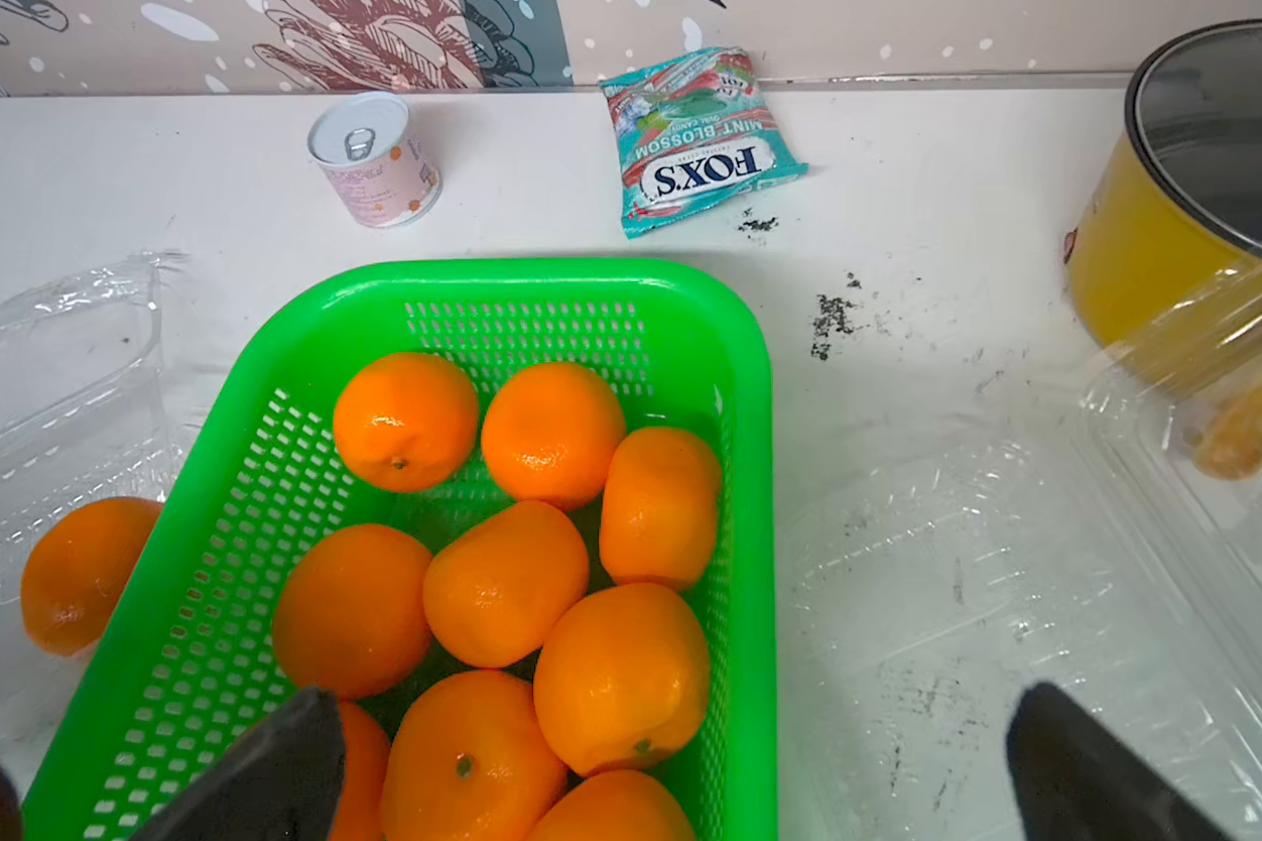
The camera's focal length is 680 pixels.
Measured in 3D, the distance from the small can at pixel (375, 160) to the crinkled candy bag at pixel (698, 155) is 9 inches.
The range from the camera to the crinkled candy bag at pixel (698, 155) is 19 inches.
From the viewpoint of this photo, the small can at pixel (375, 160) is 19 inches away.
